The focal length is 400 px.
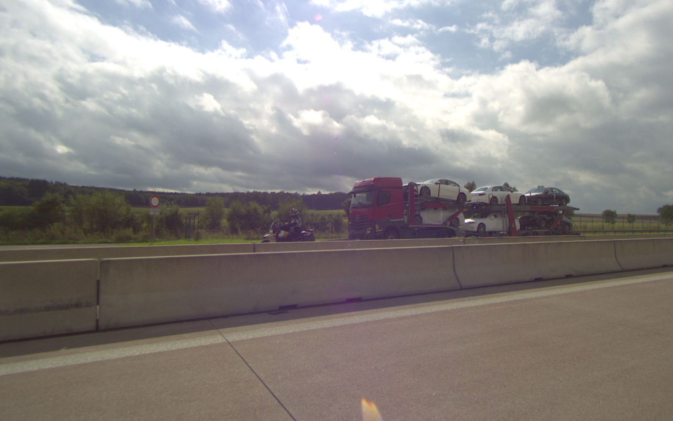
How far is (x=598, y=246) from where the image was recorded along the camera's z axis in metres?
10.6

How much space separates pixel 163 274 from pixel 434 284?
469cm

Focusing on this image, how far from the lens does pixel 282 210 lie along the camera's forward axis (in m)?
74.3

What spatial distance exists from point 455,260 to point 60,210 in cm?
6438

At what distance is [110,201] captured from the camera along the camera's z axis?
195 feet

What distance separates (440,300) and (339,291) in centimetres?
167

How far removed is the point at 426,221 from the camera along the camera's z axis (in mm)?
22985

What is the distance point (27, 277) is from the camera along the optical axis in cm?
471

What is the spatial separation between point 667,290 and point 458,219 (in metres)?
16.7

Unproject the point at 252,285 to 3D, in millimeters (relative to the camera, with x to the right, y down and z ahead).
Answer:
(-1212, 1048, 5919)

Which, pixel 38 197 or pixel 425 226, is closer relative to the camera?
pixel 425 226

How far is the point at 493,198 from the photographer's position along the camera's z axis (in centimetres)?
2661

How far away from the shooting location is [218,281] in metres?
5.74

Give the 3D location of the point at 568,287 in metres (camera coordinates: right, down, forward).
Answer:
(4.59, 1.46, 7.87)

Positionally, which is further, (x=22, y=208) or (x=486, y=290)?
(x=22, y=208)

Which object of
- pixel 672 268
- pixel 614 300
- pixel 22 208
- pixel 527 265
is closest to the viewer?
pixel 614 300

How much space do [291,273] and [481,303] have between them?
3.13m

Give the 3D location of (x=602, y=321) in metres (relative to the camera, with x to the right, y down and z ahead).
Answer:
(3.72, 1.50, 5.58)

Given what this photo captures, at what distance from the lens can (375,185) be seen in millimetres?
23616

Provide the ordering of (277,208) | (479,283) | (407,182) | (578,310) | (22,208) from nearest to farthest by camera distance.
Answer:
(578,310) < (479,283) < (407,182) < (22,208) < (277,208)

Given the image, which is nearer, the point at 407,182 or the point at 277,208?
the point at 407,182

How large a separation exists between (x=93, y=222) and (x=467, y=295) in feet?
210

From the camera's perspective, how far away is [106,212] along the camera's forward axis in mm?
58754
